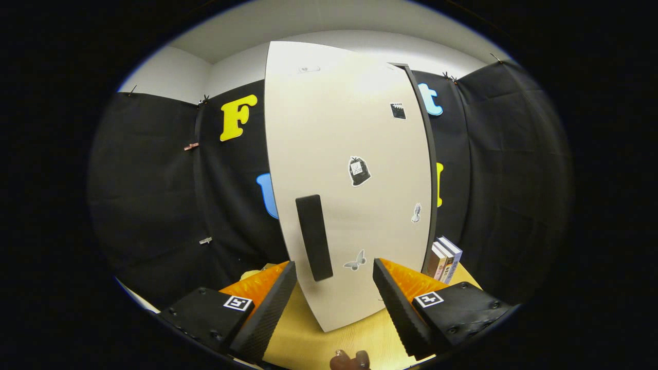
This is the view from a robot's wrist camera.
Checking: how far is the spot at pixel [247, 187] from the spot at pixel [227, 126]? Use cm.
45.1 centimeters
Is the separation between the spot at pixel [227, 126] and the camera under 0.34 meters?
no
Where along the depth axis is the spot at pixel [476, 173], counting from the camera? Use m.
0.733 meters
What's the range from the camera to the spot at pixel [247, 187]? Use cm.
82.4 centimeters
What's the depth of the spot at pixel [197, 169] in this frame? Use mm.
769 millimeters
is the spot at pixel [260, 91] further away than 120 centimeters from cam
no
